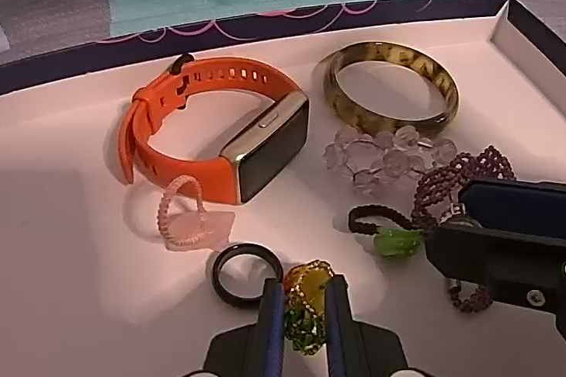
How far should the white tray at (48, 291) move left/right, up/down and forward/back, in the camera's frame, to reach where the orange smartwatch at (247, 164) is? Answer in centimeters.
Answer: 6.4 centimetres to the right, then 4.1 centimetres up, then 1.8 centimetres forward
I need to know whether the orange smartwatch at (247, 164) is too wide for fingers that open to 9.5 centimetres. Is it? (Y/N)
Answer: N
